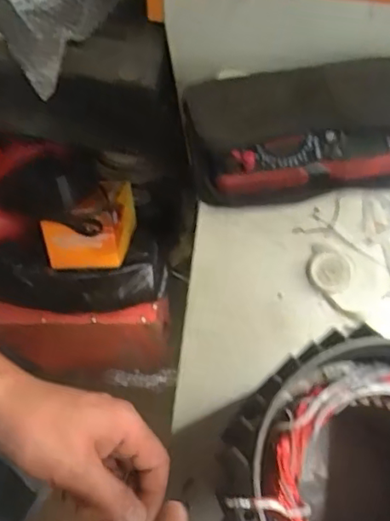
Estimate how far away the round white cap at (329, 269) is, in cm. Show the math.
Opposite edges: (305, 271), (352, 271)
True span: about 4.6 cm
Span in the image = 352 - 305 = 47 px
Focal length: about 580 px
Depth = focal length * true span / span in the image = 580 * 4.6 / 47 = 56.8 cm
